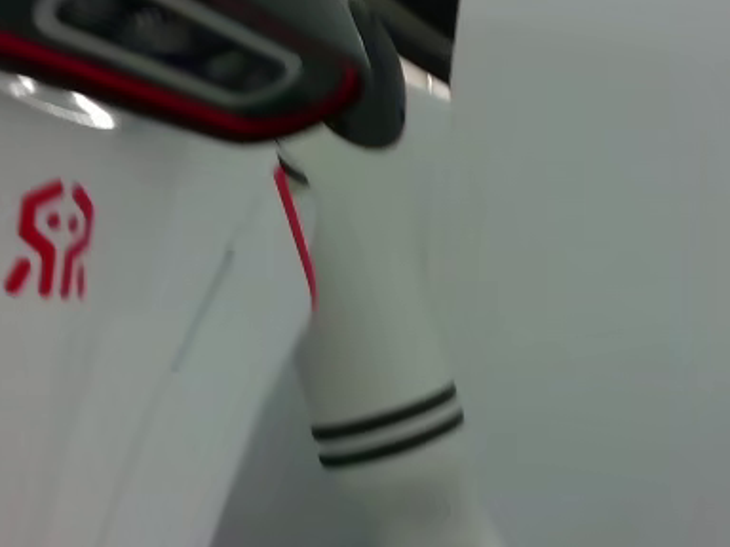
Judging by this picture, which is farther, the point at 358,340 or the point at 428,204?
the point at 428,204

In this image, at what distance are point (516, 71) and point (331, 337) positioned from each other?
39.8cm

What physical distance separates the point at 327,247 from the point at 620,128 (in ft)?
1.26

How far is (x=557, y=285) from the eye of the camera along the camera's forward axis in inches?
32.80

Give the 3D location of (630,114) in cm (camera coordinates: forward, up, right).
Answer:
(80.5, 11.1, 18.6)

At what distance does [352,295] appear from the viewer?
0.50 m

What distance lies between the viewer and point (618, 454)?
819 mm

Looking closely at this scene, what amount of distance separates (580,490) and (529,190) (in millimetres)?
224

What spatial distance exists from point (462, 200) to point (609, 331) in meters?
0.15

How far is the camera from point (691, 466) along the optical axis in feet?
2.61

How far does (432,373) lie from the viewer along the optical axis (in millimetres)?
520

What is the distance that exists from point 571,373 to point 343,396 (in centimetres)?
36.2

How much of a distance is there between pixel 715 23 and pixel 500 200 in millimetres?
191

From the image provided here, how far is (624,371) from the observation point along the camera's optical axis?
2.674ft

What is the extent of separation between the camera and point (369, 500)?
0.52 metres

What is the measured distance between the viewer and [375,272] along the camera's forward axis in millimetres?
502

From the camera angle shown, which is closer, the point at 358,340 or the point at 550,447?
the point at 358,340

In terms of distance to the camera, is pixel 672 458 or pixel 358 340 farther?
pixel 672 458

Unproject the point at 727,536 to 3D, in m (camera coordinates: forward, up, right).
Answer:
(0.785, -0.184, 0.253)

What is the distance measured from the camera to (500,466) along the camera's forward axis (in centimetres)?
85.9

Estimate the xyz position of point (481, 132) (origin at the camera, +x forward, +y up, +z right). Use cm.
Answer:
(85.2, 10.4, 8.6)
